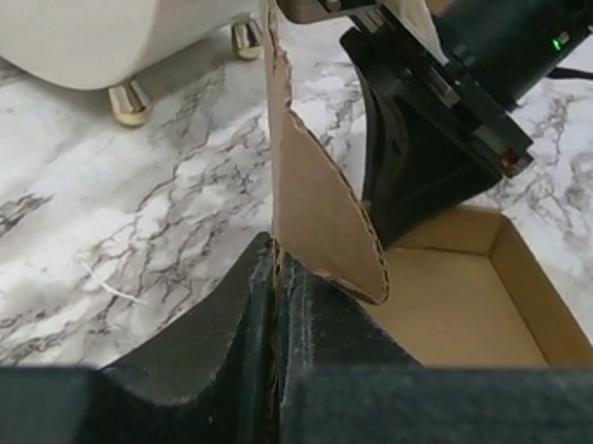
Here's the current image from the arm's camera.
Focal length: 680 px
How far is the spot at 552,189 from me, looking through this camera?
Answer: Roughly 18.2 in
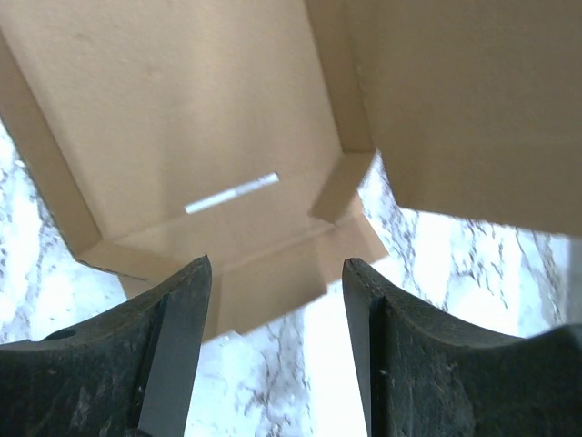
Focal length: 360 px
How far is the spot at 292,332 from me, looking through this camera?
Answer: Roughly 7.7 in
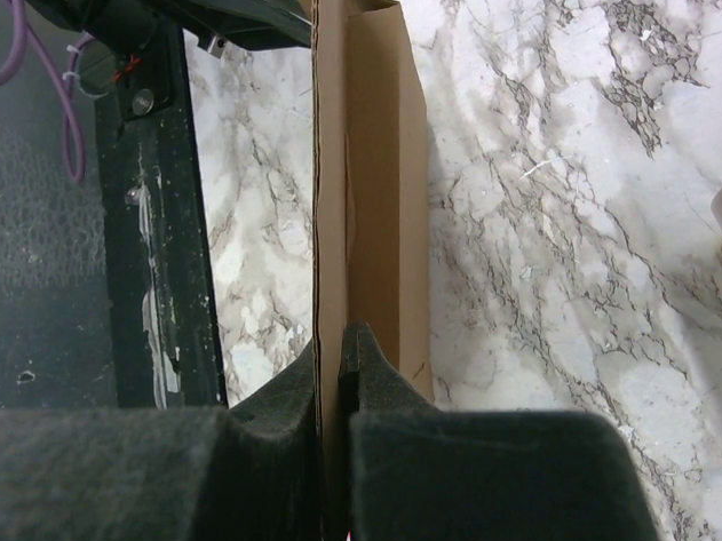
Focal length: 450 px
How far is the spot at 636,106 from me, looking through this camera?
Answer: Roughly 12.5 in
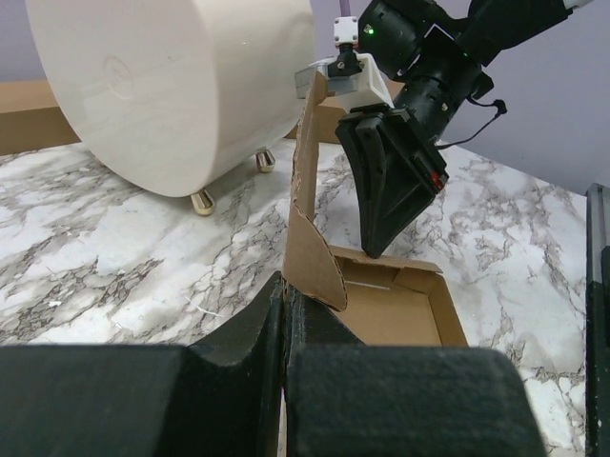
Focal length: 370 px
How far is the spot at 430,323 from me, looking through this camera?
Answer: Roughly 13.6 in
